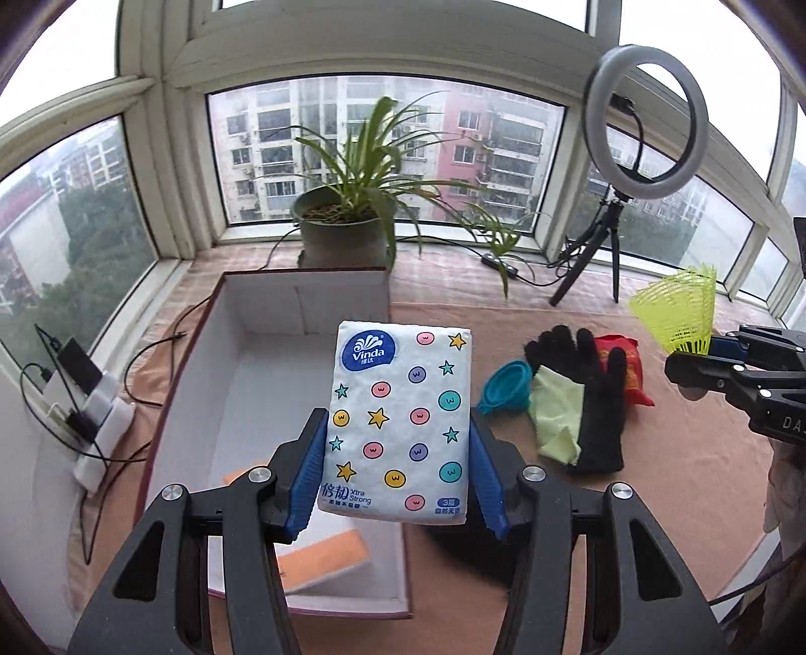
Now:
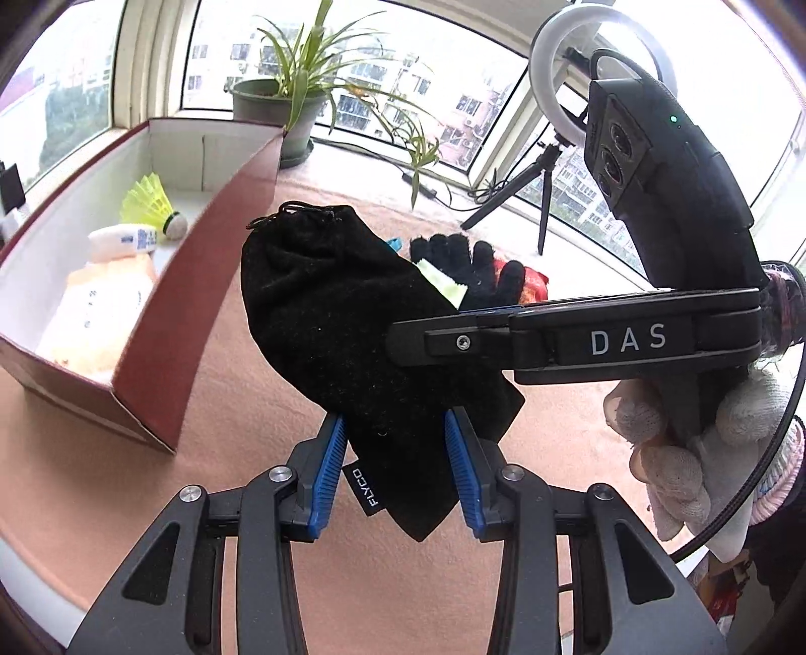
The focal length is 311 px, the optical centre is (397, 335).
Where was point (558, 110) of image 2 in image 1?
[617, 170]
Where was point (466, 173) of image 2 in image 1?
[532, 235]
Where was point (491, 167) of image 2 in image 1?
[557, 226]
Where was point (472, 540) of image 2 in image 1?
hidden
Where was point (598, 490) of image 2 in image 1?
on the gripper
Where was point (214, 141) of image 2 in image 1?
[310, 290]
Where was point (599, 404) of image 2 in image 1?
[690, 438]
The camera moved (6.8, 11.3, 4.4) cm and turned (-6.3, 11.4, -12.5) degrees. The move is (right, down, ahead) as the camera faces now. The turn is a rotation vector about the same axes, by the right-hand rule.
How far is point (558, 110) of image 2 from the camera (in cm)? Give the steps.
In image 1: (617, 170)
Lens distortion: too large to triangulate
Estimated depth ≈ 30.4 cm
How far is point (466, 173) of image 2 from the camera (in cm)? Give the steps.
In image 1: (532, 235)
Lens distortion: too large to triangulate
Estimated depth ≈ 57.2 cm
